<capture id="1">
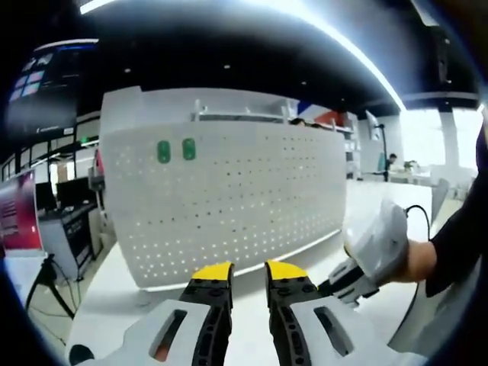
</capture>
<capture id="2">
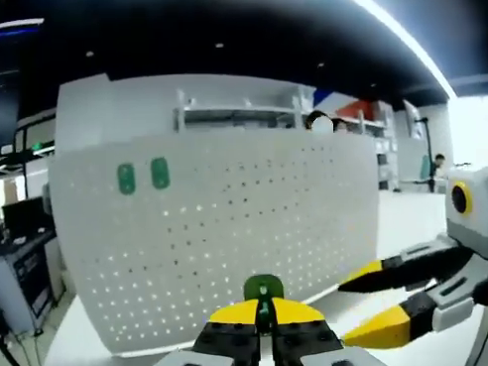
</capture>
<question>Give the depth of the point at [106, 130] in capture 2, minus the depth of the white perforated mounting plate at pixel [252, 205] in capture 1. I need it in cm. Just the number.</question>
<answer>188.1</answer>
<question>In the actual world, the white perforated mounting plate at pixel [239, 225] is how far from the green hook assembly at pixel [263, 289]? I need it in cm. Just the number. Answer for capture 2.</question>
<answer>23.0</answer>
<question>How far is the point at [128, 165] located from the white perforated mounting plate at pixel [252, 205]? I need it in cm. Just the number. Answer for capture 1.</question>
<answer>28.4</answer>
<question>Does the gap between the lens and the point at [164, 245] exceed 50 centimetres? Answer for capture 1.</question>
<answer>no</answer>
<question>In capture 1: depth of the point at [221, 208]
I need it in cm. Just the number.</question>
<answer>34.3</answer>
